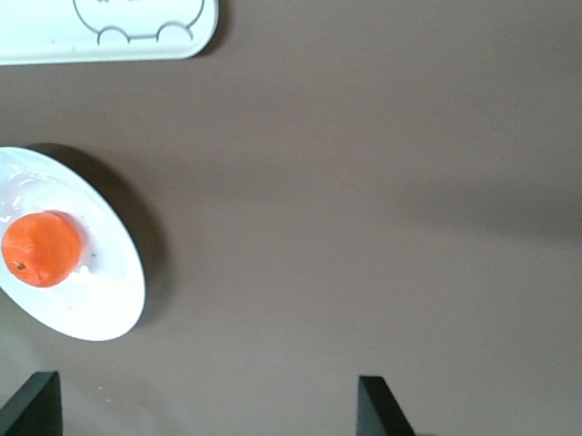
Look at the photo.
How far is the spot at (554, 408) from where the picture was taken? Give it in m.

Its depth is about 0.416 m.

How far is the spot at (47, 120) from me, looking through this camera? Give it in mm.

The depth is 447 mm.

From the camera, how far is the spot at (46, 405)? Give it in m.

It's roughly 0.136 m from the lens.

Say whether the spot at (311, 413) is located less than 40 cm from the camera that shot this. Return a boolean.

false

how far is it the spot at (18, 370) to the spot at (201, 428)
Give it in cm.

Around 29.8 cm.

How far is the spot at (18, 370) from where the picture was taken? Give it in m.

Its depth is about 0.693 m.

